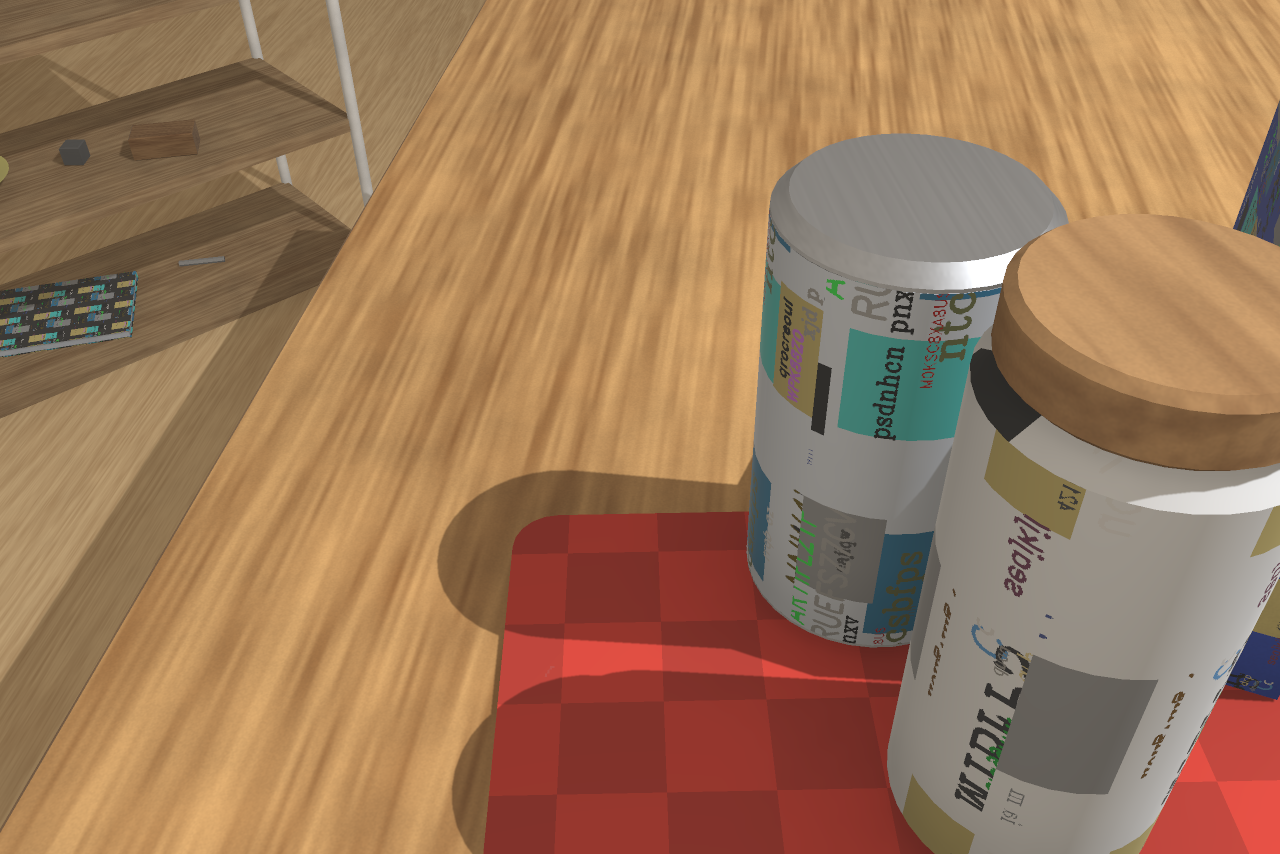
**what is distance of the can located at (873, 366) to the camera
a: 115 millimetres
b: 252 millimetres
c: 171 millimetres**
b: 252 millimetres

**Relative to the camera, is the jar located at (1094, 538) farther off than the surface at (906, 544)?
a: Yes
b: No**
b: No

**The surface at (1032, 526) vs the surface at (909, 122): is the first one nearer the camera?
a: Yes
b: No**
a: Yes

**Which is nearer in depth, the surface at (973, 523) or the surface at (1055, 170)?
a: the surface at (1055, 170)
b: the surface at (973, 523)**
b: the surface at (973, 523)

**Distance of the surface at (970, 234) from the lens?
a: 246 millimetres
b: 347 millimetres**
a: 246 millimetres

**Can you tell how far the surface at (1092, 766) is from the camera?
a: 222 millimetres
b: 475 millimetres**
a: 222 millimetres

**In the actual world, the jar located at (1094, 538) is how far from the can located at (873, 366)?
a: 22 millimetres
b: 140 millimetres
c: 75 millimetres
d: 41 millimetres**
c: 75 millimetres

